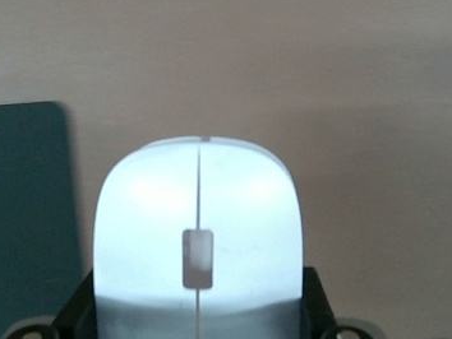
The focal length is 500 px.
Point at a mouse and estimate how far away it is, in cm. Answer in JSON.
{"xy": [199, 242], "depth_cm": 12.9}
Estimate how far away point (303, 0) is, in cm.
28.1
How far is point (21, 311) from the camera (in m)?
0.296
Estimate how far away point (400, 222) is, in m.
0.292
